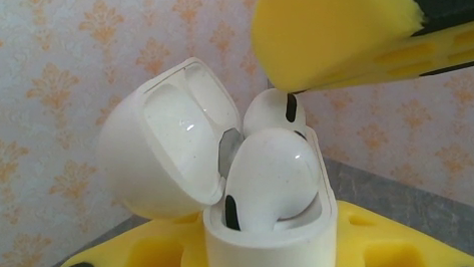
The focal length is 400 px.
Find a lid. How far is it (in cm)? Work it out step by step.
Location: (170, 140)
Edge pixels: (140, 87), (206, 205)
Size in the image = sqrt((206 - 140)^2 + (205 - 87)^2) = 135 px
Real size ≈ 2.0 cm
Distance = focal length * real size / size in the image = 400 * 2.0 / 135 = 5.9 cm
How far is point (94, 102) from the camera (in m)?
0.498
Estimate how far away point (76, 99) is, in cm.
47.8
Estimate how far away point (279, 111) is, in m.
0.082
